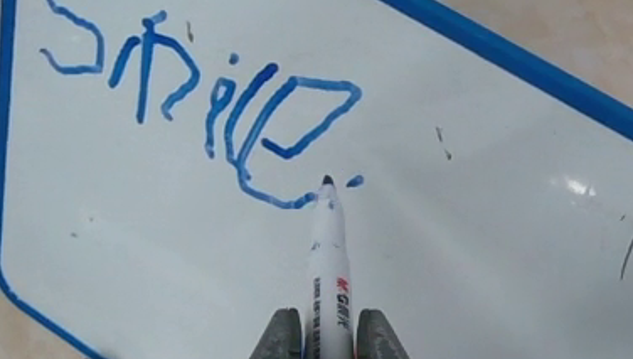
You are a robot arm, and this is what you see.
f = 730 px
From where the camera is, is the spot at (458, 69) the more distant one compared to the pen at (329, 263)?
Yes
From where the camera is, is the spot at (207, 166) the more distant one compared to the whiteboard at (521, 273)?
Yes
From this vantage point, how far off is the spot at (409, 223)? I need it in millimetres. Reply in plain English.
The range from the camera to the spot at (409, 223) is 224mm.
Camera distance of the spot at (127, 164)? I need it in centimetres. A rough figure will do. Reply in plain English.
The z-distance from the camera to the spot at (127, 164) is 27cm.
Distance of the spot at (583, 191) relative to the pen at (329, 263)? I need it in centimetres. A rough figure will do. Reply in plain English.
A straight line from the pen at (329, 263) to the spot at (583, 191) would be 8cm long.
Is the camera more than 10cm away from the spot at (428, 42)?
Yes
